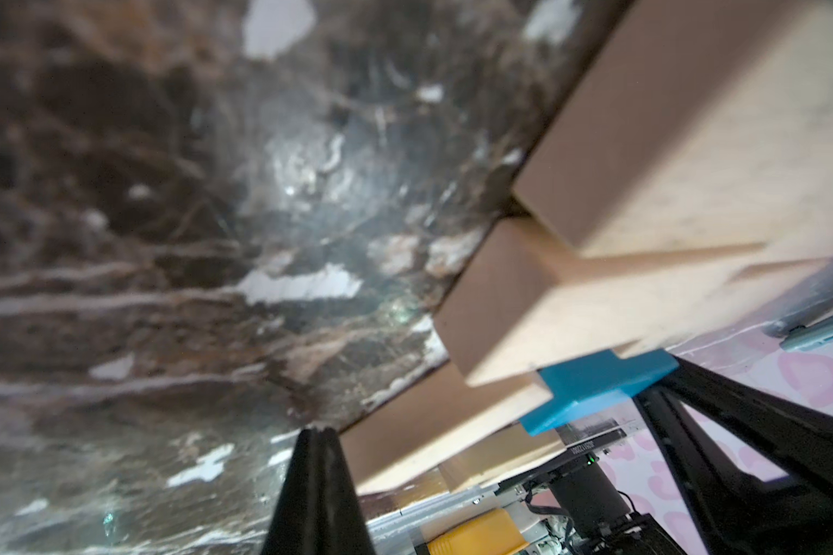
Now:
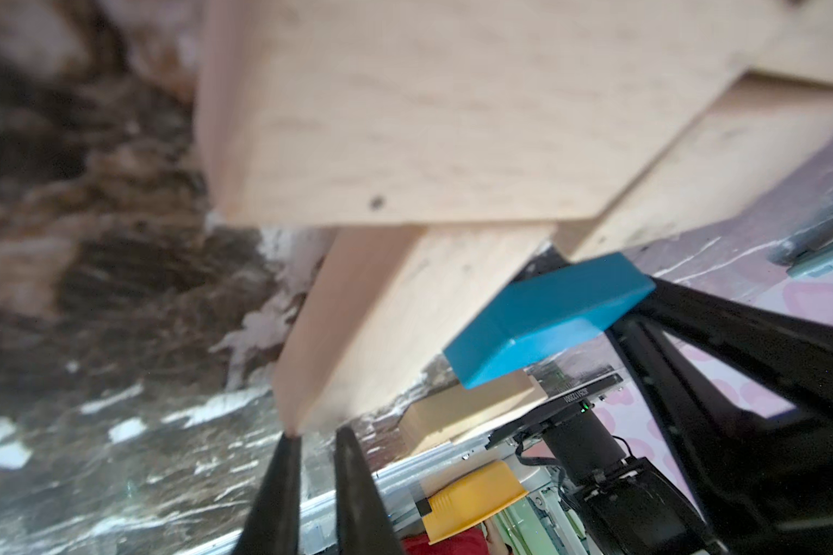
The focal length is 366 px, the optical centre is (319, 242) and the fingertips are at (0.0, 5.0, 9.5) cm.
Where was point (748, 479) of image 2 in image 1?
[749, 531]
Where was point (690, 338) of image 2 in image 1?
[702, 409]
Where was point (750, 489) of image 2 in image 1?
[751, 539]
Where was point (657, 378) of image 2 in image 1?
[675, 440]
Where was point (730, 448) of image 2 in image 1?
[734, 505]
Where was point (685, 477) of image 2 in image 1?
[697, 527]
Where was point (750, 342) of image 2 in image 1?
[752, 417]
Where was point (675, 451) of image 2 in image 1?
[689, 504]
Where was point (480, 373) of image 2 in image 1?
[544, 424]
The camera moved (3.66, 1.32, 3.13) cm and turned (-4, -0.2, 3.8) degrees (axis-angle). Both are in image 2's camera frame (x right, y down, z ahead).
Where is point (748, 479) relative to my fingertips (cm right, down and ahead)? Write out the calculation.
Same point in image 1: (749, 531)
Lens distortion: small, but non-square pixels can throw off triangulation
Depth by eye ≈ 10.6 cm
Right of the camera ≈ 12.5 cm
Down from the camera ≈ 6.4 cm
From the fingertips = (right, down, depth) − fingertips = (12.5, 6.4, 10.6) − (0.0, 5.0, 9.5) = (12.5, 1.4, 1.1) cm
Would the fingertips close on that exact spot? no
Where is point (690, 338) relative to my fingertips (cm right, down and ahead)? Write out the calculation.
Same point in image 1: (702, 409)
Lens distortion: small, but non-square pixels can throw off triangulation
Depth by eye ≈ 11.8 cm
Right of the camera ≈ 12.0 cm
Down from the camera ≈ 2.9 cm
From the fingertips = (right, down, depth) − fingertips = (12.0, 2.9, 11.8) − (0.0, 5.0, 9.5) = (12.0, -2.1, 2.3) cm
Would the fingertips close on that exact spot? no
